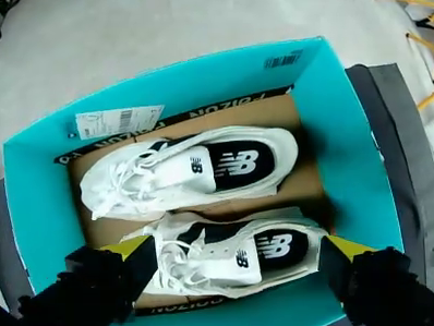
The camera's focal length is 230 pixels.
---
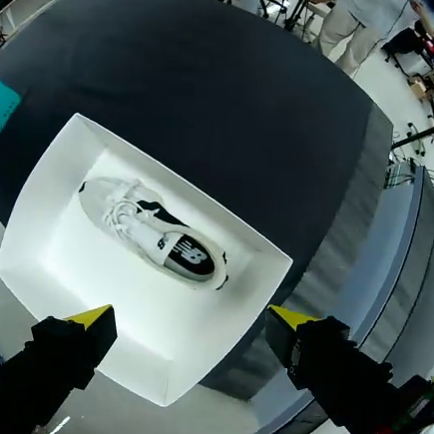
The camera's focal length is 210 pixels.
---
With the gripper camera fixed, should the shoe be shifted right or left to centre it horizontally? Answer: Right
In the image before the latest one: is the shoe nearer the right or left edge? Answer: Left
